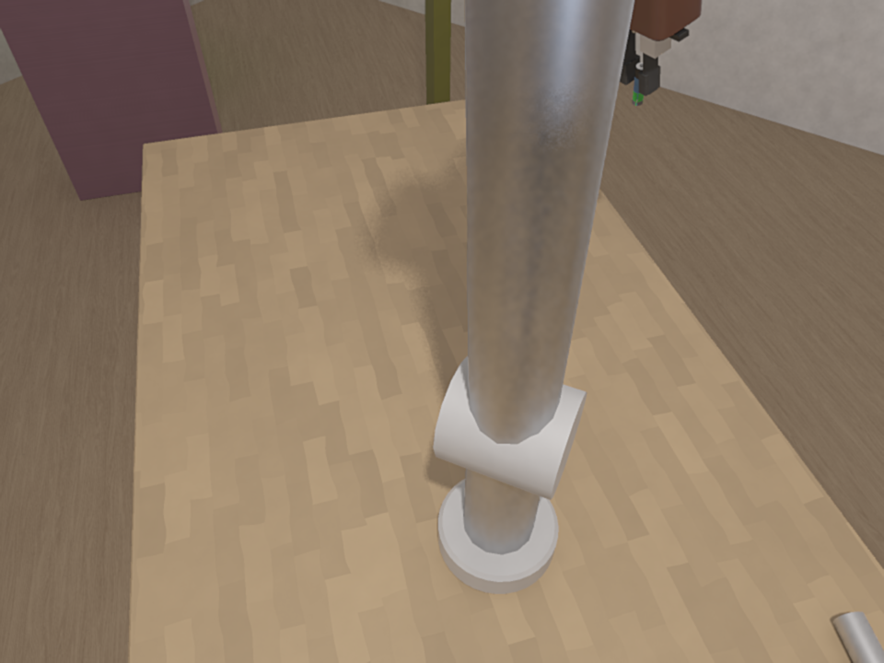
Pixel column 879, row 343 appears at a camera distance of one hundred seventy-seven centimetres.
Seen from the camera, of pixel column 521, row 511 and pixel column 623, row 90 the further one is pixel column 623, row 90.
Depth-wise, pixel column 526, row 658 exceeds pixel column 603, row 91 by thirty-two centimetres.
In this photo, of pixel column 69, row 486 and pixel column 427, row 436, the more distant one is pixel column 69, row 486.
